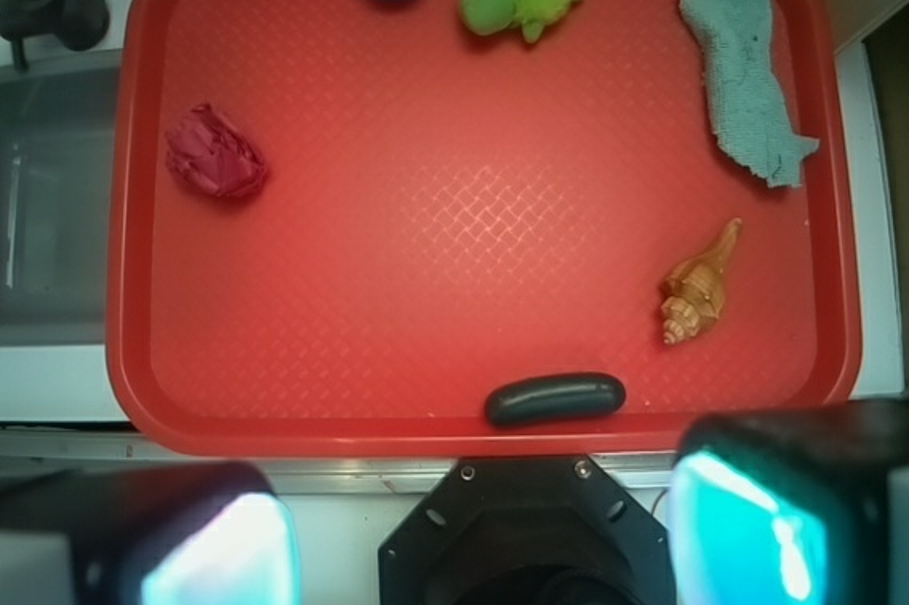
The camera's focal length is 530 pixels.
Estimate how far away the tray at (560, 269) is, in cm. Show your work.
Physical span ≈ 39.9 cm
Edge pixels: (114, 188), (847, 188)
Span in pixels = 847 − 114 = 733 px
Depth = focal length × physical span / span in pixels = 530 × 39.9 / 733 = 28.8 cm
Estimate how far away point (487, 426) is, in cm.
27.3
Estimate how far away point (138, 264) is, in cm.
27.9
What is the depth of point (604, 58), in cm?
29.6
